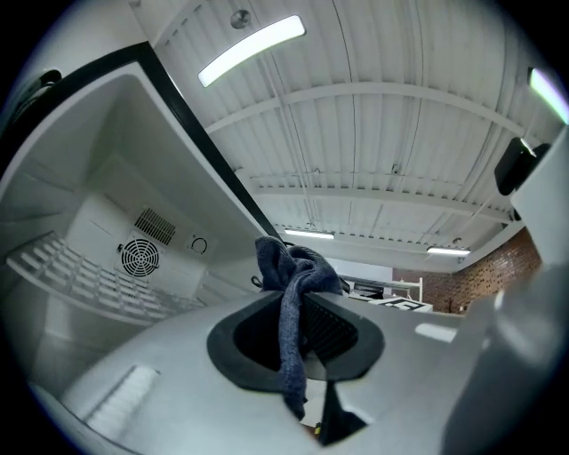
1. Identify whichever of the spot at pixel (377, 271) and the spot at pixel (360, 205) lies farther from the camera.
The spot at pixel (377, 271).
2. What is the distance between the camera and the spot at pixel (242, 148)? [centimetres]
208 centimetres.
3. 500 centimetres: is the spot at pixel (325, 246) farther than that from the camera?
No.
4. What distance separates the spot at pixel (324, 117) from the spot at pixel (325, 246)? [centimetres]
310 centimetres.
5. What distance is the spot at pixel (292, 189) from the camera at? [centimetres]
255 centimetres.
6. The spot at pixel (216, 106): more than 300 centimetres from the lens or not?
No.
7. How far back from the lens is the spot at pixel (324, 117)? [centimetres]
133 centimetres.
